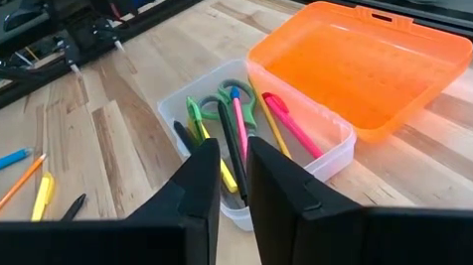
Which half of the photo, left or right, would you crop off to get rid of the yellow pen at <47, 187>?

left

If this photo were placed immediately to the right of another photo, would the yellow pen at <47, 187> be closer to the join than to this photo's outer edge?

yes

